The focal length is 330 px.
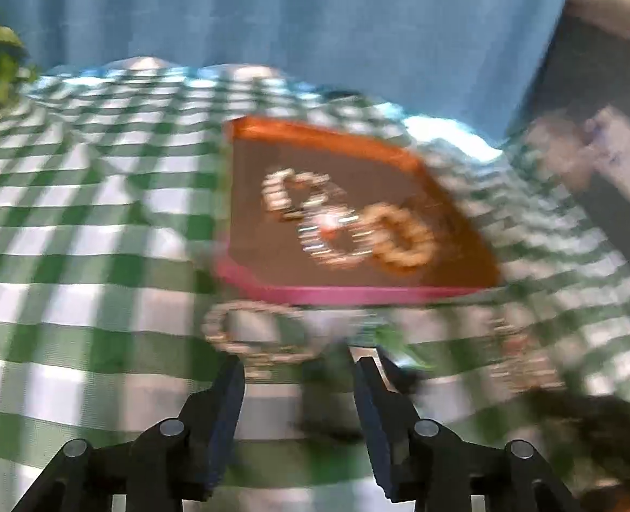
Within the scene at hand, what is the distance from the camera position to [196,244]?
0.22 m

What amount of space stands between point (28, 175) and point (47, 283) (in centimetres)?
15.7

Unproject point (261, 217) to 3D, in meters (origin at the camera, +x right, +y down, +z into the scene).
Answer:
(-0.043, -0.031, 0.263)

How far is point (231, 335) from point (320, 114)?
1.288ft

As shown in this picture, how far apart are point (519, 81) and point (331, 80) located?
374mm

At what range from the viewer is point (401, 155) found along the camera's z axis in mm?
423

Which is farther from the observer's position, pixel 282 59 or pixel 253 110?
pixel 282 59

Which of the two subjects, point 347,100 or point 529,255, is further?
point 347,100

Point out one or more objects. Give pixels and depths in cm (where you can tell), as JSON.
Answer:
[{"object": "green-framed dark glasses", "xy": [403, 374]}, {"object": "orange tray", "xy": [350, 296], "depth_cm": 21.6}]

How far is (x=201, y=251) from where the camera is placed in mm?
215

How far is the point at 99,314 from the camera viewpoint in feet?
0.53

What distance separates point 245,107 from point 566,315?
1.549ft

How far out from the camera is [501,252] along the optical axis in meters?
0.34

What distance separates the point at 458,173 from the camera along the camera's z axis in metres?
0.47

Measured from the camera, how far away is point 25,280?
15.7 cm

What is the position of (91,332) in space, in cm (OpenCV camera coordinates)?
(-12.5, 4.1, 15.2)

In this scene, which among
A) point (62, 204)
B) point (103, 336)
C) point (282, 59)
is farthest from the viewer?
point (282, 59)

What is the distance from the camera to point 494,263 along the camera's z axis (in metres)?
0.29
